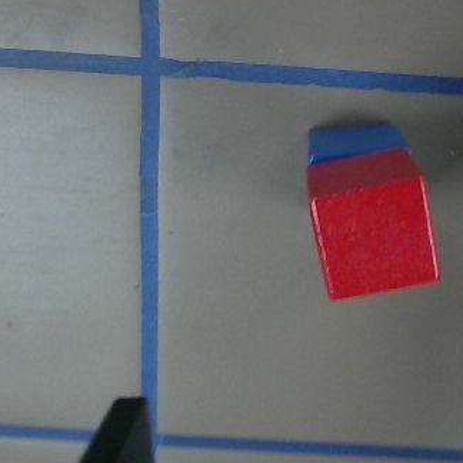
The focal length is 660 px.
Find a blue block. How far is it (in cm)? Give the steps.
Pixel: (342, 140)
Opposite edges: (309, 146), (400, 134)
Apparent size = √((400 − 309)² + (146 − 134)²) = 92 px
True size ≈ 4.8 cm
Distance from the camera = focal length × true size / apparent size = 660 × 4.8 / 92 = 34.4 cm
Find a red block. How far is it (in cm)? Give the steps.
Pixel: (367, 197)
Opposite edges: (360, 156), (384, 290)
Apparent size = √((384 − 360)² + (290 − 156)²) = 136 px
True size ≈ 6.2 cm
Distance from the camera = focal length × true size / apparent size = 660 × 6.2 / 136 = 30.1 cm
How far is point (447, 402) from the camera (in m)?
0.417
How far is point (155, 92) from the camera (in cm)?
35.8
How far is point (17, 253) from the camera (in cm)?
38.5
